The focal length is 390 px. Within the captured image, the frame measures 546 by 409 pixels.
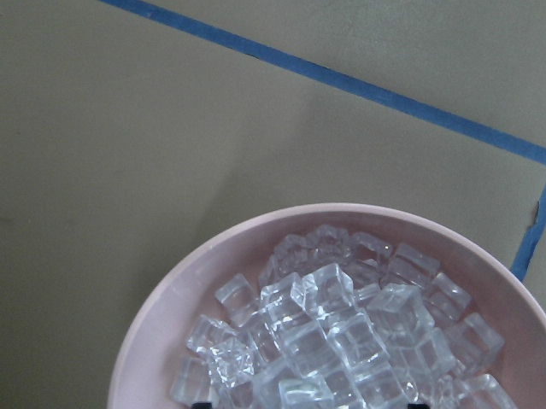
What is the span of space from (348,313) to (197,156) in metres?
0.14

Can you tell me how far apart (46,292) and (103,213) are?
70 millimetres

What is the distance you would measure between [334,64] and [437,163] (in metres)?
0.09

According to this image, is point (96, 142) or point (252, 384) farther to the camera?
point (96, 142)

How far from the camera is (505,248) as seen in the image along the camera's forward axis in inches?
10.06

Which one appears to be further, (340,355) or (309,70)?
(309,70)

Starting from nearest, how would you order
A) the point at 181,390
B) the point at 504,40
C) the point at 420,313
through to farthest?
the point at 420,313 → the point at 181,390 → the point at 504,40

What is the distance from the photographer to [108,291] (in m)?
0.27

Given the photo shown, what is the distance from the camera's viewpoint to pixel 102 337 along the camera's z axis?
275 mm

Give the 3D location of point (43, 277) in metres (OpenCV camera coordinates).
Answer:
(-0.161, 0.051, 0.278)

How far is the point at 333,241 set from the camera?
0.21 meters

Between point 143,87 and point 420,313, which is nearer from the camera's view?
point 420,313

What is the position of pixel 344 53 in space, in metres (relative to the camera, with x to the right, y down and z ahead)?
(0.047, -0.100, 0.260)

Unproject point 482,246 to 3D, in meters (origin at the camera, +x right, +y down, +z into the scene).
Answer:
(0.136, 0.027, 0.257)

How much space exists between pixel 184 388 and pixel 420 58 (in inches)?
9.78

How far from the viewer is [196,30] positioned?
266mm

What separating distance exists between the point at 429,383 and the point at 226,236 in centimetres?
13.2

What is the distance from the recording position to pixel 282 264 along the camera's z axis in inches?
8.84

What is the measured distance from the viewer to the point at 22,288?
10.98 inches

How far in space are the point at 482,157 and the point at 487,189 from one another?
0.84 inches

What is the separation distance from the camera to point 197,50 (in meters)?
0.27

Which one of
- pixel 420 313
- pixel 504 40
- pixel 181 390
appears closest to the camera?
pixel 420 313

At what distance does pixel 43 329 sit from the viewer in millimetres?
278
